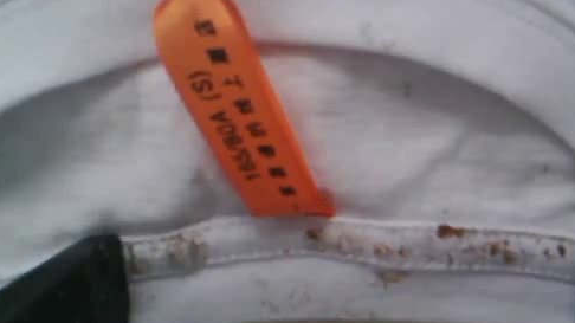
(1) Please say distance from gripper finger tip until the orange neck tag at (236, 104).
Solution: ~0.049 m.
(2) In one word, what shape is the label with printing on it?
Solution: Rectangular
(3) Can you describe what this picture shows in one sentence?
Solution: A close-up of white fabric with a stitched seam, brownish stains and an orange printed tag, with a dark object at the lower left edge.
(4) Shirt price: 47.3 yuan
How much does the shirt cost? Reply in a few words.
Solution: 47.3 yuan
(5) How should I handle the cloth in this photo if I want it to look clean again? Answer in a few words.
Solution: Treat the stains, then wash it.
